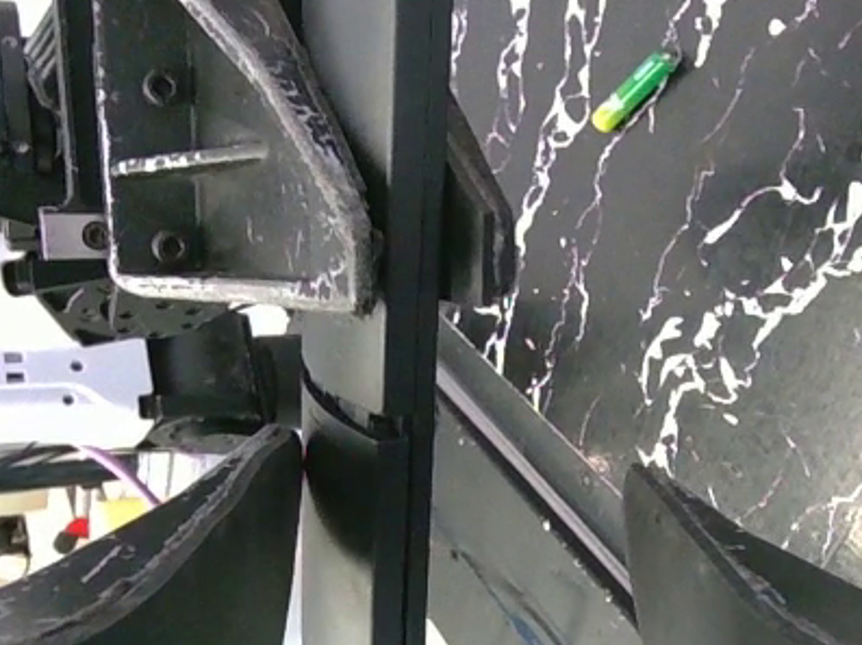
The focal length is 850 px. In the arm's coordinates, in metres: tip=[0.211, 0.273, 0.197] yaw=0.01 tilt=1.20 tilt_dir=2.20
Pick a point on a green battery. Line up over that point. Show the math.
Green battery: pixel (661, 64)
Going straight down, the gripper lands at: (458, 487)
Gap right in the image ≈ -0.111 m (measured in the arm's xy plane; from this camera angle, the point appears right of the landing spot)
Gap up in the image ≈ 0.140 m
Image right, in the arm's axes = (cos(yaw), sin(yaw)) = (cos(0.01), sin(0.01)) = (1.000, 0.010)
Image up, in the arm's axes = (-sin(yaw), cos(yaw)) = (-0.010, 1.000)
Move = gap right × image right + gap up × image up = -0.111 × (1.000, 0.010) + 0.140 × (-0.010, 1.000) = (-0.112, 0.139) m
Target = tip + move = (0.211, 0.273) + (-0.112, 0.139) = (0.099, 0.412) m
Length of the move = √((-0.112)² + 0.139²) = 0.179 m
Lined up before the move (within 0.02 m)? 0.179 ≥ 0.02, so no
